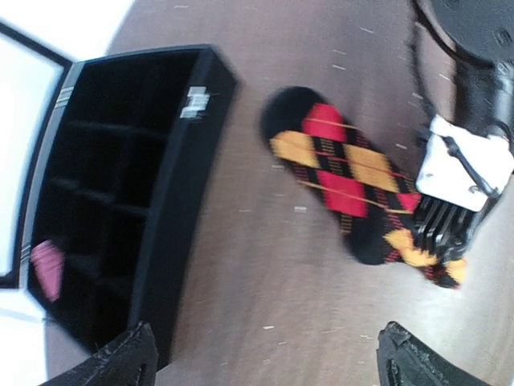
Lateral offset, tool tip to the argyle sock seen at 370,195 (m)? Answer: right 0.095 m
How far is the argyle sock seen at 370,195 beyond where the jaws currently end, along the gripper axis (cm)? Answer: approx. 15.4 cm
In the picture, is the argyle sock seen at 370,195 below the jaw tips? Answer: no
